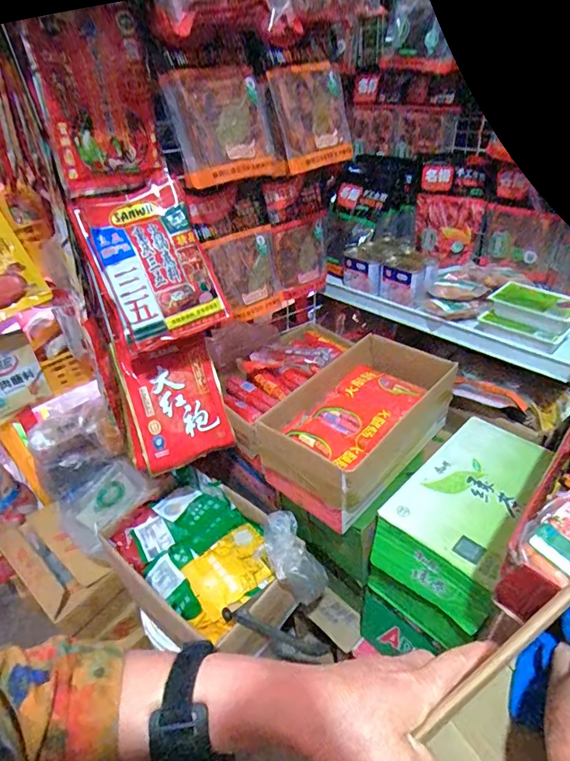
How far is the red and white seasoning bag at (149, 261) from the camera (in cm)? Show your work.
Edge pixels: (120, 194), (176, 340)
Actual span ≈ 25.8 cm
Span in the image = √((176 - 120)² + (340 - 194)²) = 156 px
Focal length ≈ 440 px
Depth = focal length × actual span / span in the image = 440 × 25.8 / 156 = 72.8 cm
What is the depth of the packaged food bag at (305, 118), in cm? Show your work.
Edge pixels: (300, 64), (324, 166)
Actual span ≈ 18.9 cm
Span in the image = √((324 - 300)² + (166 - 64)²) = 105 px
Depth = focal length × actual span / span in the image = 440 × 18.9 / 105 = 79.2 cm
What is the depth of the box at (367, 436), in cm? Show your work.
Edge pixels: (423, 351), (284, 496)
Actual span ≈ 38.1 cm
Span in the image = √((423 - 284)² + (496 - 351)²) = 201 px
Depth = focal length × actual span / span in the image = 440 × 38.1 / 201 = 83.4 cm
